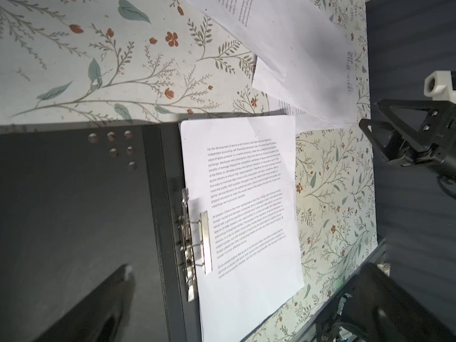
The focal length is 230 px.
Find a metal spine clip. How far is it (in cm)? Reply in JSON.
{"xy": [188, 245], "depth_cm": 27.1}
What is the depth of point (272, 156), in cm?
37.5
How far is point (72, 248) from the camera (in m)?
0.199
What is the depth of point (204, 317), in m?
0.285
